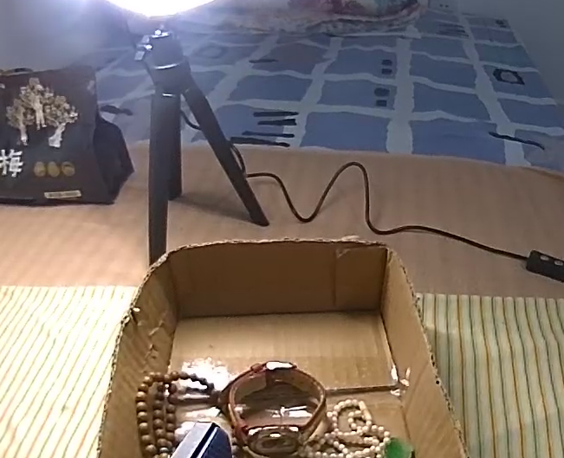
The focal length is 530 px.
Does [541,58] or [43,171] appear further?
[541,58]

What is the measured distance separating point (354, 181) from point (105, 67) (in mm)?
672

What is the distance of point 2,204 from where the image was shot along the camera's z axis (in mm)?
568

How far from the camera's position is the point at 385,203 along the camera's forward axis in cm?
51.9

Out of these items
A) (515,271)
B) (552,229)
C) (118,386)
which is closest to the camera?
(118,386)

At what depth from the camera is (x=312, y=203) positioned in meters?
0.53

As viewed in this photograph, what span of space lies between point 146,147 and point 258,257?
0.35m

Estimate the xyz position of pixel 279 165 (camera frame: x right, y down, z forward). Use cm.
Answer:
(-0.4, -7.0, 58.9)

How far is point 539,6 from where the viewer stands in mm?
1375

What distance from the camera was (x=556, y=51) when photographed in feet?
4.71

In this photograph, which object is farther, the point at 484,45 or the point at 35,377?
the point at 484,45

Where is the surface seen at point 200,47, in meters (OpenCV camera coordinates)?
(-0.180, -0.372, 1.051)

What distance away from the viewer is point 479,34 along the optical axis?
118.8cm

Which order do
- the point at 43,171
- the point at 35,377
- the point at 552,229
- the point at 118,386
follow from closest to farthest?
the point at 118,386, the point at 35,377, the point at 552,229, the point at 43,171

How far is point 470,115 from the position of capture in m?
0.74

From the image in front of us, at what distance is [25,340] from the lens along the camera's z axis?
38.5cm

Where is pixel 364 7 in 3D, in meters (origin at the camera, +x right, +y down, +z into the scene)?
(0.156, -0.479, 1.069)

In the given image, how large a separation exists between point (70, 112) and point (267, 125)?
28.9 cm

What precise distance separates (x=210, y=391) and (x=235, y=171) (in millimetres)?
214

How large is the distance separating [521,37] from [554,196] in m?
1.15

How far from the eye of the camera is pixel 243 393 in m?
0.31

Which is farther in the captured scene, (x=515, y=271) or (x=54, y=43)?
(x=54, y=43)

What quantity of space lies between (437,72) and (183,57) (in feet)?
2.09
